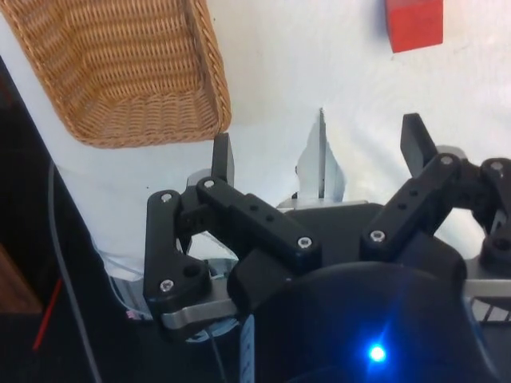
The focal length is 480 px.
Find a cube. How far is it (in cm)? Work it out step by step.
Pixel: (413, 20)
Opposite edges: (387, 26), (442, 26)
Span in the image = 442 - 387 = 55 px
Physical span: about 5.2 cm
Distance = focal length * physical span / span in the image = 480 * 5.2 / 55 = 45.4 cm
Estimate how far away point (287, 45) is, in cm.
55.0
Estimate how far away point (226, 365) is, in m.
0.986
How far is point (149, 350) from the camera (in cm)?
101.0
